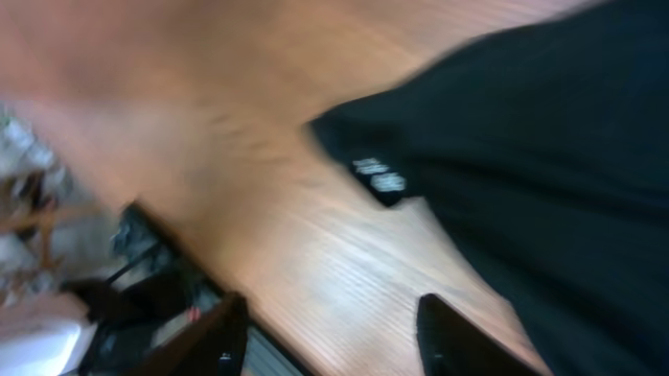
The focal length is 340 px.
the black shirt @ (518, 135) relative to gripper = 14.1 cm to the right; 0.0 cm up; 17.8 cm forward
